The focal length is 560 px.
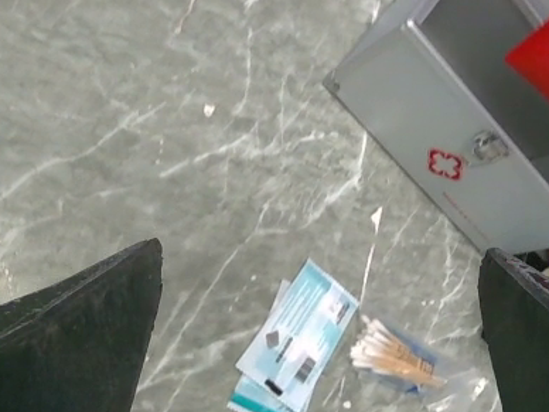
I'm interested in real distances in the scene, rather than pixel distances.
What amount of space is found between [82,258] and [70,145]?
77 millimetres

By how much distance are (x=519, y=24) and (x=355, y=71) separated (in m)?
0.183

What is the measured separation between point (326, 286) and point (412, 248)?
0.108m

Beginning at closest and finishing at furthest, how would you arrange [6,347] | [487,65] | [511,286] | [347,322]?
1. [6,347]
2. [511,286]
3. [347,322]
4. [487,65]

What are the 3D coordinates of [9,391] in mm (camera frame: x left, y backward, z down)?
(39, -88, 27)

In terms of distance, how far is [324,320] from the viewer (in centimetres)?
44.1

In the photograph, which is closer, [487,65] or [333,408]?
[333,408]

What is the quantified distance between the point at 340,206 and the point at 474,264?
0.556ft

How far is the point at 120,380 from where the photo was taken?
128 millimetres

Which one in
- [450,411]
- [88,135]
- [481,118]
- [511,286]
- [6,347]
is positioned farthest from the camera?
[450,411]

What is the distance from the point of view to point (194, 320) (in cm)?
40.0

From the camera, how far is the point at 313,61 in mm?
504

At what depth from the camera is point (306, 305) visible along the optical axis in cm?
43.8

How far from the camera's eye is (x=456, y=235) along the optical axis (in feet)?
1.778

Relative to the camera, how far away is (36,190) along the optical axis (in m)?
0.372

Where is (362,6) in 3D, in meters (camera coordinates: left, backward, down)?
(-0.090, -0.552, -0.203)

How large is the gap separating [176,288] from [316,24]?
277 mm

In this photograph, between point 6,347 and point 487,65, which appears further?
point 487,65

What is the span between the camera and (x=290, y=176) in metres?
0.464

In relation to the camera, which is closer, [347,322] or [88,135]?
[88,135]

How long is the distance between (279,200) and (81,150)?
6.00 inches

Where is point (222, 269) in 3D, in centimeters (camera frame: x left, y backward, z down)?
(3.7, -41.8, 4.7)

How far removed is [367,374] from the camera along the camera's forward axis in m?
0.456
